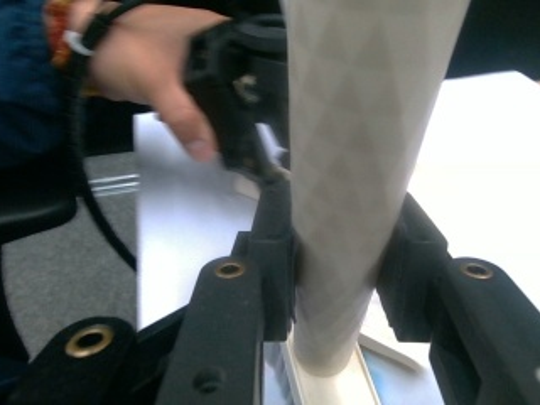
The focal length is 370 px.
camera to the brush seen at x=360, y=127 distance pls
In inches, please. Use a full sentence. The brush seen at x=360, y=127 has a depth from the camera of 2.3 inches.
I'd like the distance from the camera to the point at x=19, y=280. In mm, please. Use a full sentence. Seen from the camera, the point at x=19, y=280 lies at a depth of 1089 millimetres.
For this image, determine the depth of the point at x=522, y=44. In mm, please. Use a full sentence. The point at x=522, y=44 is at a depth of 1035 millimetres.
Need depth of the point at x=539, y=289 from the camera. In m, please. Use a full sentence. From the lens, the point at x=539, y=289 is about 0.240 metres away.
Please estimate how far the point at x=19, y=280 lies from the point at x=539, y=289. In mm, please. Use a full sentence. Going straight from the point at x=19, y=280 to the point at x=539, y=289 covers 1238 millimetres.
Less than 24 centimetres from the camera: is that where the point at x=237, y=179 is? nope
